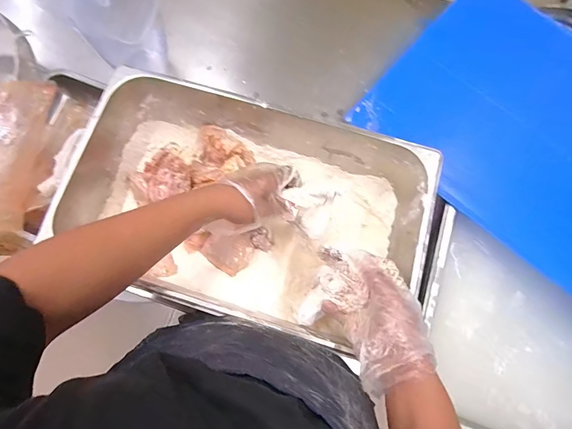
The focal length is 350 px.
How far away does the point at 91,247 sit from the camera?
0.350 metres

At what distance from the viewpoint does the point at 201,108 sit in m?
0.589

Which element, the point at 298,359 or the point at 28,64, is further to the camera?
the point at 28,64

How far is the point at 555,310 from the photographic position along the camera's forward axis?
570 mm

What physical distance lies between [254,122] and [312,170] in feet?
0.454

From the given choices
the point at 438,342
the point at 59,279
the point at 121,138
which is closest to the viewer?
the point at 59,279

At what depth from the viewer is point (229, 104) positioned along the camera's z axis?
1.852 feet

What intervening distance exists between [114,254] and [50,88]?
43.3cm

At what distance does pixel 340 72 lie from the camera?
0.784m

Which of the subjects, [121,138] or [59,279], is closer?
[59,279]

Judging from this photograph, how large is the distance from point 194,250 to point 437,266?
0.387 metres

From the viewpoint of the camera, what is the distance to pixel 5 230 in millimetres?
562

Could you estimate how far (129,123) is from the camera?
0.594 metres

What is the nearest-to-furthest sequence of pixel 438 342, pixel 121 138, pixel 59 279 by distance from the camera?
pixel 59 279 < pixel 438 342 < pixel 121 138

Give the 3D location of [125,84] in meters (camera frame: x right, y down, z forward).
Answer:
(-0.257, -0.207, 0.540)

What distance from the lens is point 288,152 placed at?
65.6 centimetres

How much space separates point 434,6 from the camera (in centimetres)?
79.1

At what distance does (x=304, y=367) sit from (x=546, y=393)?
0.427 meters

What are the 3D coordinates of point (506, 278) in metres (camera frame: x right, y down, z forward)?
(0.338, 0.098, 0.578)

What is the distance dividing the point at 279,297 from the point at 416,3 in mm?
706

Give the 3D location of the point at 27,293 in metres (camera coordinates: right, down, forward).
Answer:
(-0.238, 0.073, 0.304)

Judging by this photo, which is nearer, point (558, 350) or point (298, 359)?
point (298, 359)

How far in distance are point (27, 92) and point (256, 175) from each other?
45.0cm
